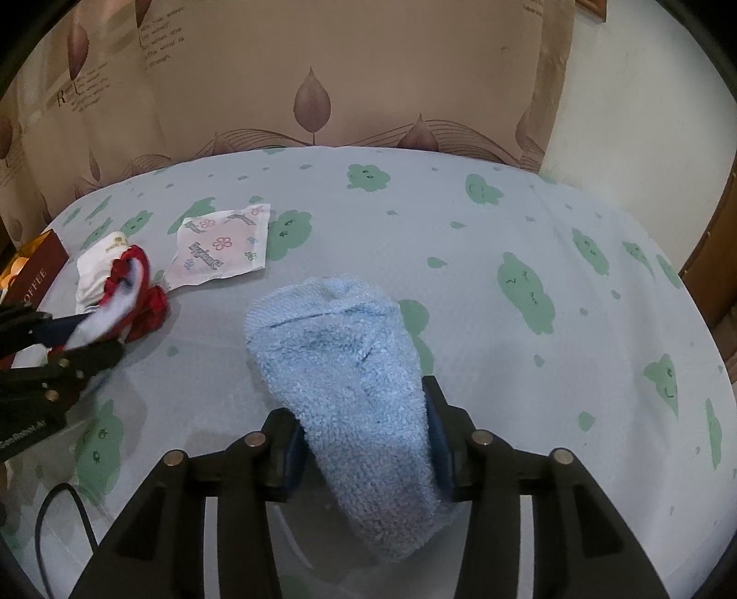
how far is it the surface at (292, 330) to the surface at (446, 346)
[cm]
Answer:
8.2 centimeters.
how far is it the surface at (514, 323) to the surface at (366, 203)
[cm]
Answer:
15.8 centimeters.
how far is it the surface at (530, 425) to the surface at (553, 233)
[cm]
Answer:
19.7 centimeters.
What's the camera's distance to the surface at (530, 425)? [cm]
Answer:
11.4 centimeters.
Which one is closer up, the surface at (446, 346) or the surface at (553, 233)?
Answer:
The surface at (446, 346).
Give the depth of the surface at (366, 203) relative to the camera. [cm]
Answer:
23.6 centimeters.
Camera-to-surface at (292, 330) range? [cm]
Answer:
10.1 centimeters.
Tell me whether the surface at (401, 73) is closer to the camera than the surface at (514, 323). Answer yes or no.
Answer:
No.
